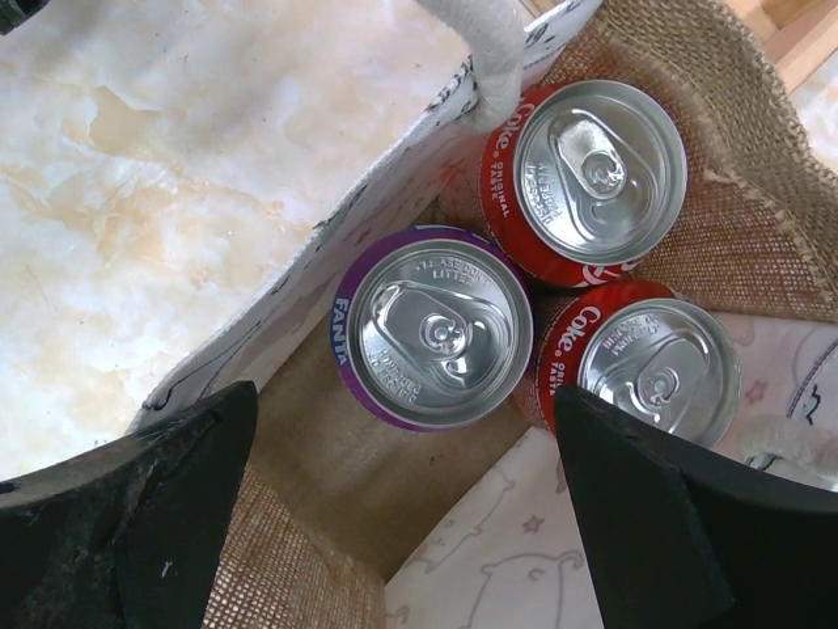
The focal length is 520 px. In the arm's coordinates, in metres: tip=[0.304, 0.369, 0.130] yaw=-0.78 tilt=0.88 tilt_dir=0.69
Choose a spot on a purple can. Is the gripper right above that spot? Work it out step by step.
Purple can: at (432, 321)
Where the gripper would land: (406, 388)
Error right in the image ≈ 0.006 m
Error up in the image ≈ 0.019 m
Image right, in the arm's axes = (cos(yaw), sin(yaw)) = (cos(-0.78), sin(-0.78)) = (0.711, -0.703)
Image up, in the arm's axes = (-sin(yaw), cos(yaw)) = (0.703, 0.711)
Move = error right × image right + error up × image up = 0.006 × (0.711, -0.703) + 0.019 × (0.703, 0.711) = (0.018, 0.009) m
New position = tip + move = (0.304, 0.369) + (0.018, 0.009) = (0.322, 0.378) m
Length of the move = √(0.018² + 0.009²) = 0.02012 m
Lined up (within 0.02 m)? 0.02012 ≥ 0.02, so no
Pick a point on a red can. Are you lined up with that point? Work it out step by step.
Red can: at (583, 182)
Where the gripper would land: (406, 388)
Error right in the image ≈ 0.050 m
Error up in the image ≈ 0.059 m
Image right, in the arm's axes = (cos(yaw), sin(yaw)) = (cos(-0.78), sin(-0.78)) = (0.711, -0.703)
Image up, in the arm's axes = (-sin(yaw), cos(yaw)) = (0.703, 0.711)
Move = error right × image right + error up × image up = 0.050 × (0.711, -0.703) + 0.059 × (0.703, 0.711) = (0.077, 0.007) m
New position = tip + move = (0.304, 0.369) + (0.077, 0.007) = (0.381, 0.376) m
Length of the move = √(0.077² + 0.007²) = 0.077 m
Lined up (within 0.02 m)? 0.077 ≥ 0.02, so no
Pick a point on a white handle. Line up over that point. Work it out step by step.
White handle: at (490, 26)
Where the gripper would land: (406, 388)
Error right in the image ≈ 0.008 m
Error up in the image ≈ 0.074 m
Image right, in the arm's axes = (cos(yaw), sin(yaw)) = (cos(-0.78), sin(-0.78)) = (0.711, -0.703)
Image up, in the arm's axes = (-sin(yaw), cos(yaw)) = (0.703, 0.711)
Move = error right × image right + error up × image up = 0.008 × (0.711, -0.703) + 0.074 × (0.703, 0.711) = (0.058, 0.047) m
New position = tip + move = (0.304, 0.369) + (0.058, 0.047) = (0.362, 0.416) m
Length of the move = √(0.058² + 0.047²) = 0.075 m
Lined up before the move (within 0.02 m)? 0.075 ≥ 0.02, so no
